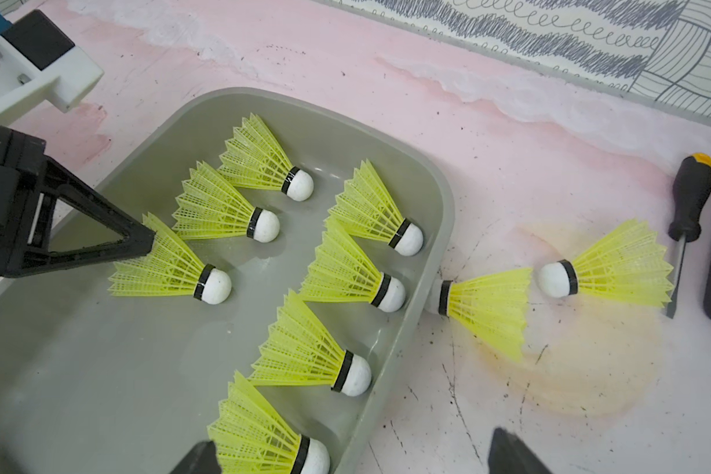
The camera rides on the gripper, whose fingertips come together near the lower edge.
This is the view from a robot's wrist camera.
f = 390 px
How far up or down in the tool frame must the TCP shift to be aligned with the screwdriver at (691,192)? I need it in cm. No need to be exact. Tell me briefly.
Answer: The gripper should go 3 cm down.
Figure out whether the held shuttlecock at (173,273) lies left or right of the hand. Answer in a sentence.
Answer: For alignment with the held shuttlecock at (173,273), the direction of travel is left.
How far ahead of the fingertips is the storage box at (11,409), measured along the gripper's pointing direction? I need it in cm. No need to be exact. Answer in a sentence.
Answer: Along the gripper's pointing direction, the storage box at (11,409) lies ahead of the fingertips by 13 cm.
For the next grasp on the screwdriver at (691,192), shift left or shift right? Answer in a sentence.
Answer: The side of the gripper that the screwdriver at (691,192) is on is the right.
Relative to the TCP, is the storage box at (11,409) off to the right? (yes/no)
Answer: No
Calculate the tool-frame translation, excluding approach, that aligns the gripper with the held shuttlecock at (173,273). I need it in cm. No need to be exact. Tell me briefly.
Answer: Go 13 cm left and 6 cm down.
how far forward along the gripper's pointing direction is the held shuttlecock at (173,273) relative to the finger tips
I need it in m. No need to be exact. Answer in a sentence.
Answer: The held shuttlecock at (173,273) lies ahead of the gripper tips, along the gripper axis, by 0.18 m.
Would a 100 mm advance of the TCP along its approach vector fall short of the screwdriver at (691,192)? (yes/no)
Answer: Yes
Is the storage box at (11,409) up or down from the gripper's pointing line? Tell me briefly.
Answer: It's down.
